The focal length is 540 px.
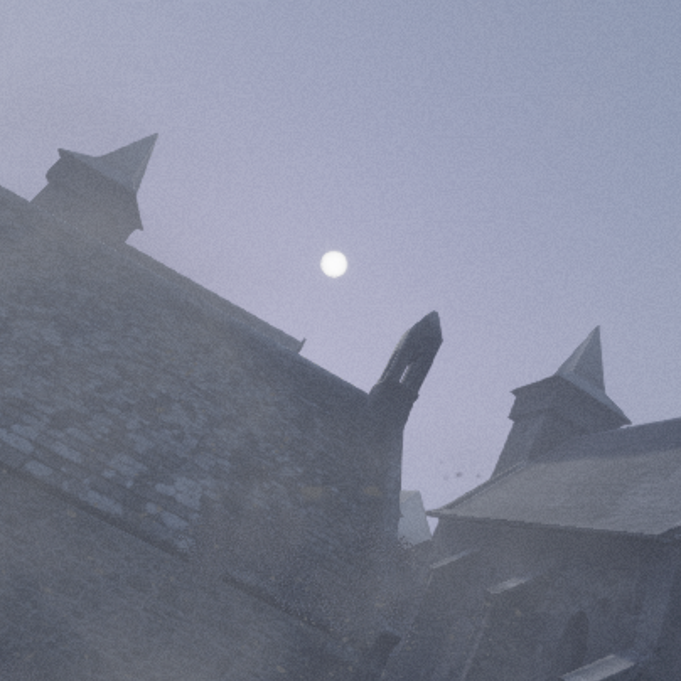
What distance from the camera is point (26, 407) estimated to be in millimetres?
11886

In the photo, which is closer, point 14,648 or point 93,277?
point 14,648

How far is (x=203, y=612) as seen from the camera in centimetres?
1072

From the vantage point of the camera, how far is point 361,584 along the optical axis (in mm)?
11750

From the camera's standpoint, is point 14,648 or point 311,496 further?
point 311,496

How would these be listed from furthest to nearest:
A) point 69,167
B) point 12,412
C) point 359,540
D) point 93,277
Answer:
point 69,167
point 93,277
point 359,540
point 12,412

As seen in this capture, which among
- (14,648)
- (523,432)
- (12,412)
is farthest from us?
(523,432)

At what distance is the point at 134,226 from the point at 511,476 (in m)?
26.2

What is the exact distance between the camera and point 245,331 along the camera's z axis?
1876 cm

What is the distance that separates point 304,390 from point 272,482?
14.5 ft

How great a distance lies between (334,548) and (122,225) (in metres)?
26.1

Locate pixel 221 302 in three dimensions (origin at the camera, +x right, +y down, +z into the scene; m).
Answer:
(-6.60, -2.17, 32.00)

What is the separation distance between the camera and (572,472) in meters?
18.6

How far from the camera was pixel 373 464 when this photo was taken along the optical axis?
15.9 metres

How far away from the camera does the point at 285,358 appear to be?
18519 millimetres

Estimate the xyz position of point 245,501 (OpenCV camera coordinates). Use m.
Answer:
(-2.03, 3.60, 12.50)

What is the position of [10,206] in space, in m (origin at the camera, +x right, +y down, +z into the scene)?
(-10.23, -4.24, 18.33)

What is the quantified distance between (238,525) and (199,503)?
3.38ft

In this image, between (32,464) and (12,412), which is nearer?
(32,464)

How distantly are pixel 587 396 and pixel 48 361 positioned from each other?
2178 cm

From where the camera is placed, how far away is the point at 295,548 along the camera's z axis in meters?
11.9

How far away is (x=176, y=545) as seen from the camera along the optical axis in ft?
35.2

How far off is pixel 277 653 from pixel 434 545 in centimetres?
1260
